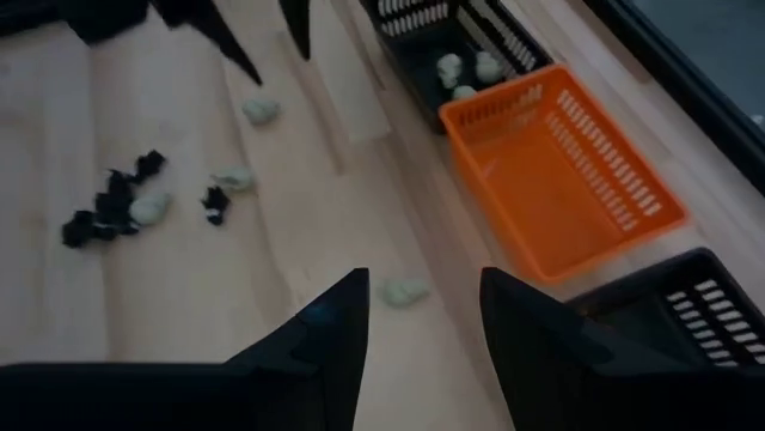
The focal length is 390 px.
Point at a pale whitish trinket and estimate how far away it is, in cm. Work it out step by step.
Pixel: (261, 109)
Endpoints: (243, 111), (280, 111)
Size in the image = 280 - 243 = 37 px
Actual size ~ 3.4 cm
Depth = focal length * actual size / size in the image = 390 * 3.4 / 37 = 35.8 cm
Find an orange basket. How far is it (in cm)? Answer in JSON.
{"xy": [577, 202], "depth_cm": 31.9}
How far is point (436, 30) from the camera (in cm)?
41.0
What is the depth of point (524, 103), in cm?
32.7
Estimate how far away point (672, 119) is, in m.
0.352
